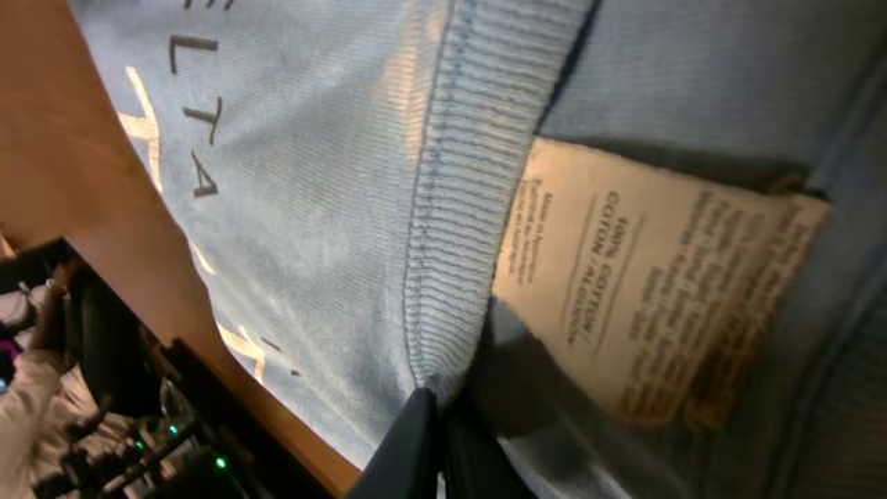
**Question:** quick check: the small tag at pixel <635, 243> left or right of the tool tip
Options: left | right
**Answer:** right

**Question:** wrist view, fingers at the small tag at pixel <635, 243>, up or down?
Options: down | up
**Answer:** up

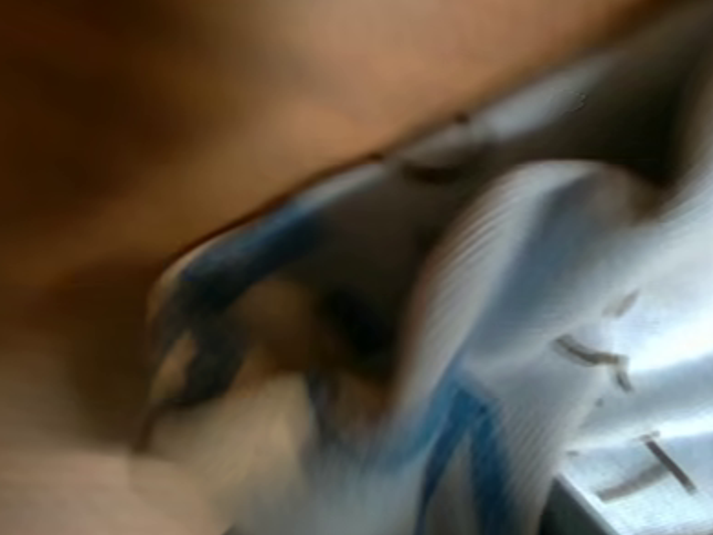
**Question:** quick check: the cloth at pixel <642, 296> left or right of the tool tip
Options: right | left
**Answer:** right

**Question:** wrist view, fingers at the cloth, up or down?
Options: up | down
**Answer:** up

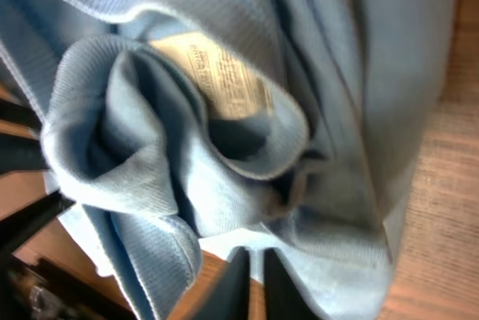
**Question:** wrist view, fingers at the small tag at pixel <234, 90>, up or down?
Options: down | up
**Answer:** up

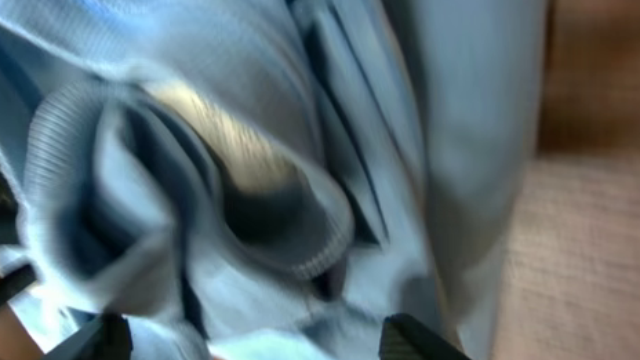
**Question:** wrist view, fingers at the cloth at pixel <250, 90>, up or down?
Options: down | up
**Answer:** up

